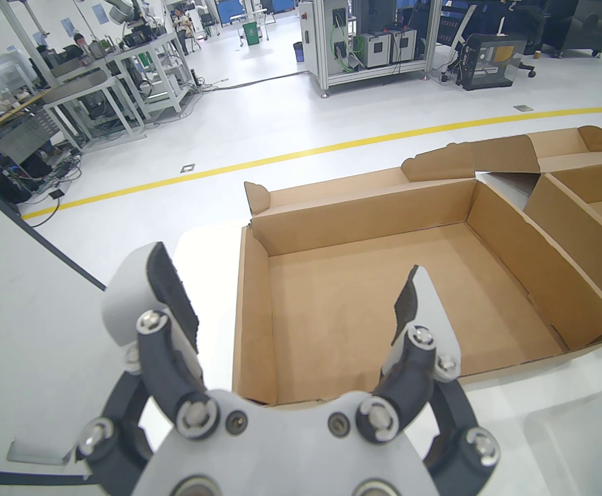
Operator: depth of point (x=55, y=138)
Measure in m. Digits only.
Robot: 3.38
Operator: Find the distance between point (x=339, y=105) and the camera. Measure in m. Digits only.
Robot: 2.56
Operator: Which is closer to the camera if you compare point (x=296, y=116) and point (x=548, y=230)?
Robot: point (x=548, y=230)
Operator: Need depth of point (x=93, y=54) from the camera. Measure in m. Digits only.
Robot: 2.81
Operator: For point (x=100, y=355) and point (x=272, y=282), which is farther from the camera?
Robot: point (x=100, y=355)
